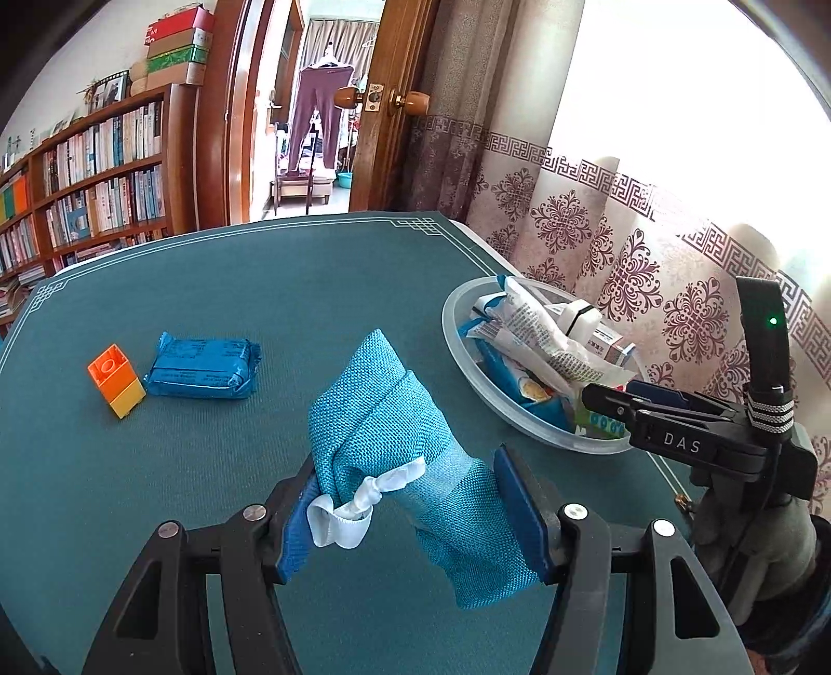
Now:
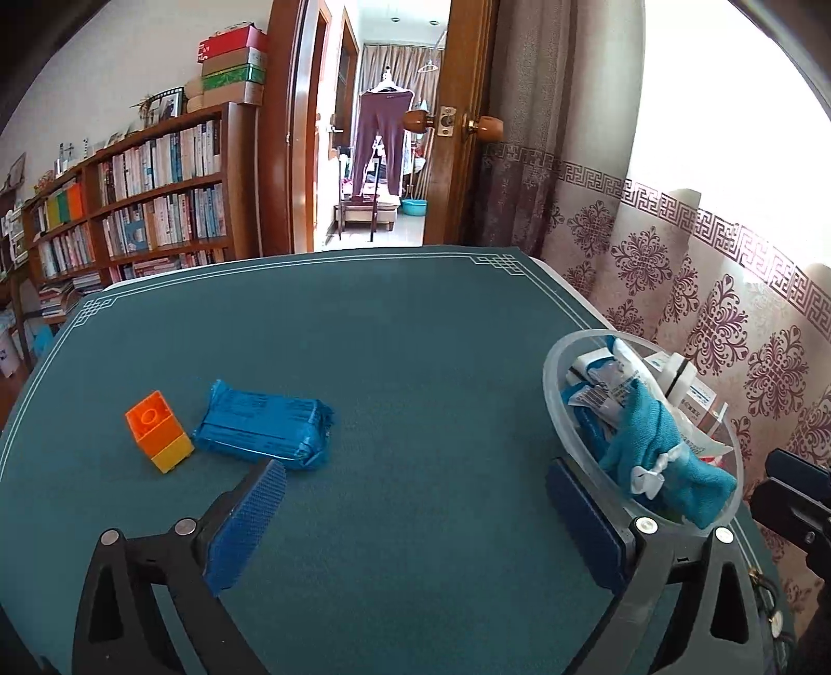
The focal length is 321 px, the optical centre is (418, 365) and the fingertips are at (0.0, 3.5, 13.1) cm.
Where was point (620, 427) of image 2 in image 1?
[514, 352]
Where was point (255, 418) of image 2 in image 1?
[196, 358]
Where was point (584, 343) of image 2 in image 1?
[488, 288]
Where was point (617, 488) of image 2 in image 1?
[513, 403]
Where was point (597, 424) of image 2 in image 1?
[496, 354]
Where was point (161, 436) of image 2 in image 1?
[118, 381]
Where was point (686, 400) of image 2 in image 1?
[592, 339]
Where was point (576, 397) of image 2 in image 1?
[473, 331]
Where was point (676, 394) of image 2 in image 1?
[578, 332]
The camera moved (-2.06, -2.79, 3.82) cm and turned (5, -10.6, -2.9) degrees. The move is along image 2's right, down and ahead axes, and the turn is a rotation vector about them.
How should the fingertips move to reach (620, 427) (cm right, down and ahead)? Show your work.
Match in image 1: (514, 352)
Lens distortion: too large to triangulate
Estimated depth ≈ 16.2 cm
Right of the camera ≈ 12.2 cm
Down from the camera ≈ 3.7 cm
From the fingertips = (right, down, depth) - fingertips = (12.2, 3.7, 16.2) - (0.0, 3.5, 13.1) = (12.2, 0.2, 3.1) cm
Between the fingers? no
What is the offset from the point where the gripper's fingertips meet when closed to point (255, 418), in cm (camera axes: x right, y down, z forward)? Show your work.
Match in image 1: (196, 358)
Lens distortion: too large to triangulate
Estimated depth ≈ 18.4 cm
Right of the camera ≈ -10.4 cm
Down from the camera ≈ 3.4 cm
From the fingertips = (right, down, depth) - fingertips = (-10.4, 3.4, 18.4) - (0.0, 3.5, 13.1) = (-10.4, -0.1, 5.3) cm
Between the fingers? no
